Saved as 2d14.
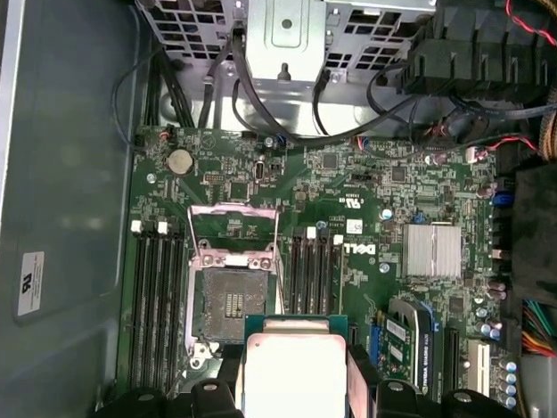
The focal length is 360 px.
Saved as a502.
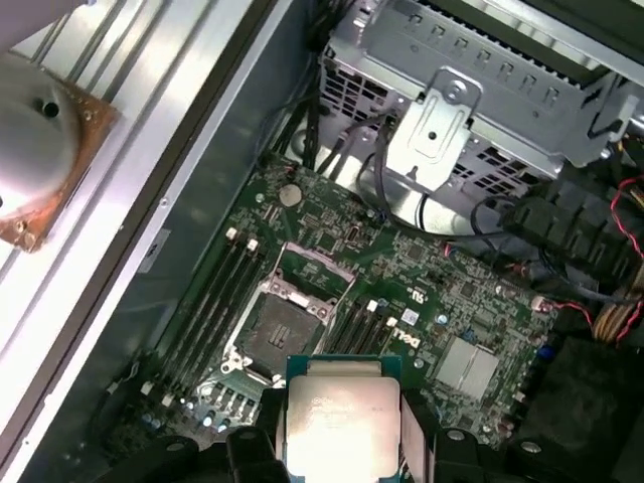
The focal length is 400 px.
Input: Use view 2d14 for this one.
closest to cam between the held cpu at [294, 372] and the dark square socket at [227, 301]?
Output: The held cpu
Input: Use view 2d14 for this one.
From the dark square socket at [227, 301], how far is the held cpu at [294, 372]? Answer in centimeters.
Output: Approximately 14.4 centimetres
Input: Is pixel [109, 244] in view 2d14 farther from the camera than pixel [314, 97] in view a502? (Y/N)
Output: N
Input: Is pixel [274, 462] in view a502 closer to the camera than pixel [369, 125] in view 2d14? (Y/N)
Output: Y
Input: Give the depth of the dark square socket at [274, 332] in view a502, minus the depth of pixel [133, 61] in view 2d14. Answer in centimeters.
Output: 6.7 centimetres
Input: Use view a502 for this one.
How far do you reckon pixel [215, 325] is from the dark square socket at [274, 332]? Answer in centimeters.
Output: Approximately 5.1 centimetres
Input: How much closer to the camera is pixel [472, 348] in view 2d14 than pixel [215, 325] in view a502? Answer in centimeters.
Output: 6.8 centimetres
